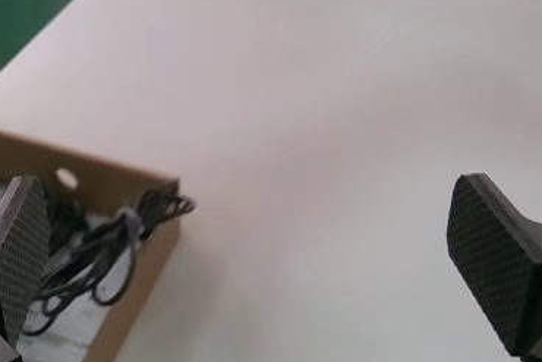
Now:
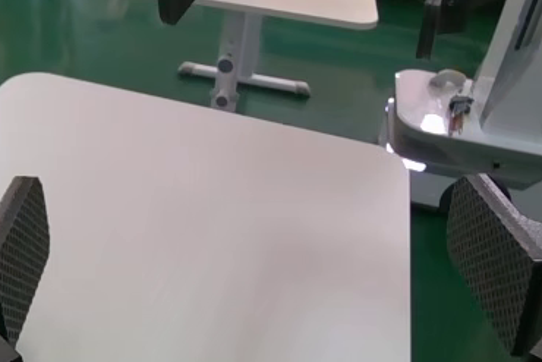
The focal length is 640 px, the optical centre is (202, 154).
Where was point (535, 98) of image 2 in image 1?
out of view
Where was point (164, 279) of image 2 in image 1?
[371, 171]
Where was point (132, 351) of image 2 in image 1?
[347, 263]
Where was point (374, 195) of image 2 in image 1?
out of view
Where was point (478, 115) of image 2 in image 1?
out of view
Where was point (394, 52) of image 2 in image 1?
out of view
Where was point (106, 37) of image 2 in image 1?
out of view
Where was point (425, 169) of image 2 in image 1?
out of view
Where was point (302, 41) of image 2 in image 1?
out of view
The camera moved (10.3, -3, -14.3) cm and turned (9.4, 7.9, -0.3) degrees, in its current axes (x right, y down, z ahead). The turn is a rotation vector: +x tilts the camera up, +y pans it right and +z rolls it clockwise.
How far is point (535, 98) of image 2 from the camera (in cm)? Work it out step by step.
Same point in image 1: out of view, so can't triangulate
Depth by eye ≈ 180.5 cm
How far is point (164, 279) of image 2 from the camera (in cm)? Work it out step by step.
Same point in image 1: (371, 171)
Lens distortion: small
Without the rotation = (371, 171) rotated by (-9.4, -7.9, 0.3) degrees = (281, 276)
Parallax in x = 281 - 164 = 117 px
Pixels from centre = 281 - 202 = 79 px
Depth = (focal length * move right - pixels from centre * move ahead) / parallax = (640 * 10.3 - 79 * (-14.3)) / 117 = (6592 - (-1129.7)) / 117 = 7721.7 / 117 = 66.0 cm
